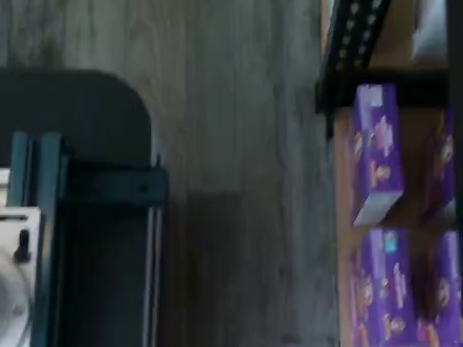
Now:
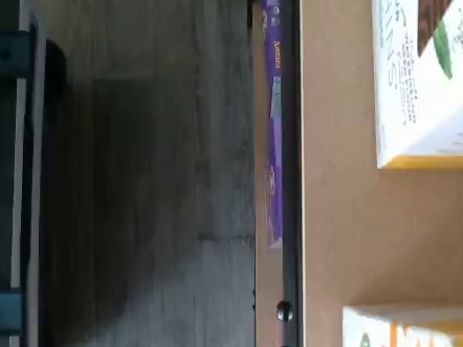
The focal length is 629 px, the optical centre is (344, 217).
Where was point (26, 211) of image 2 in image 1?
[151, 328]
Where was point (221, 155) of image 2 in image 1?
[303, 261]
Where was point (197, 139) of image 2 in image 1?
[281, 246]
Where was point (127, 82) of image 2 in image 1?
[217, 195]
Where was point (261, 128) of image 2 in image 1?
[343, 235]
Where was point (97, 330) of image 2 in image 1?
out of view
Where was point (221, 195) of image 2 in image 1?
[304, 299]
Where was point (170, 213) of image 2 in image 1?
[256, 317]
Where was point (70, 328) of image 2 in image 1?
out of view
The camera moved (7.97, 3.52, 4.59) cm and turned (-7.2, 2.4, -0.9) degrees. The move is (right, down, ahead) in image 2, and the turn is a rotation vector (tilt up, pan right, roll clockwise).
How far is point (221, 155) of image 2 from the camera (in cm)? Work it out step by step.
In image 1: (303, 261)
Lens distortion: small
Corrected for the turn = (303, 261) rotated by (7.2, -2.4, 0.9) degrees = (276, 181)
Disparity in x = 276 − 221 = 55 px
Pixels from centre = 276 − 344 = -68 px
Depth = (focal length × move right − pixels from centre × move ahead) ÷ disparity = (629 × 7.97 − (-68) × 4.59) ÷ 55 = (5013.13 − (-312.12)) ÷ 55 = 5325.25 ÷ 55 = 96.8 cm
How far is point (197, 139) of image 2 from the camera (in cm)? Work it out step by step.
In image 1: (281, 246)
Lens distortion: small
Corrected for the turn = (281, 246) rotated by (7.2, -2.4, 0.9) degrees = (254, 166)
Disparity in x = 254 − 197 = 57 px
Pixels from centre = 254 − 344 = -90 px
Depth = (focal length × move right − pixels from centre × move ahead) ÷ disparity = (629 × 7.97 − (-90) × 4.59) ÷ 57 = (5013.13 − (-413.1)) ÷ 57 = 5426.23 ÷ 57 = 95.2 cm
